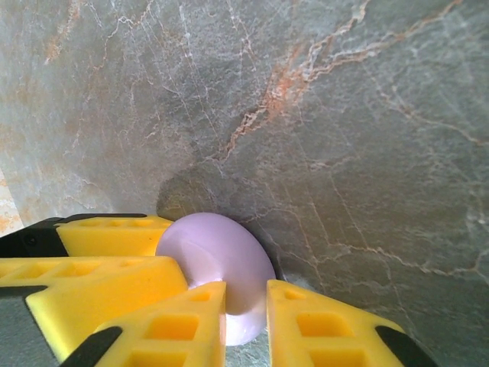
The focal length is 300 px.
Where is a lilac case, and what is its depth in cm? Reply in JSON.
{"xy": [214, 245], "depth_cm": 9.5}
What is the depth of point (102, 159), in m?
0.176
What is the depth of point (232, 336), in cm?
9.9
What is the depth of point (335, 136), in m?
0.074
